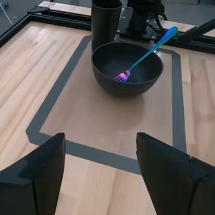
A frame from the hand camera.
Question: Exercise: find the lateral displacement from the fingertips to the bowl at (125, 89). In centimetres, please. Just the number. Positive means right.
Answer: 6.7

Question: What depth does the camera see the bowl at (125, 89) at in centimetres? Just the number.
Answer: 37.3

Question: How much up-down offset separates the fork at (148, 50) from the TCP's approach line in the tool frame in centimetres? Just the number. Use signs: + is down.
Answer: -3.2

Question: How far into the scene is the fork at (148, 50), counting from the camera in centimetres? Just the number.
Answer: 43.4

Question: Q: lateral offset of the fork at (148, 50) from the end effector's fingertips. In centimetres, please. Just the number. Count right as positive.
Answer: 13.3

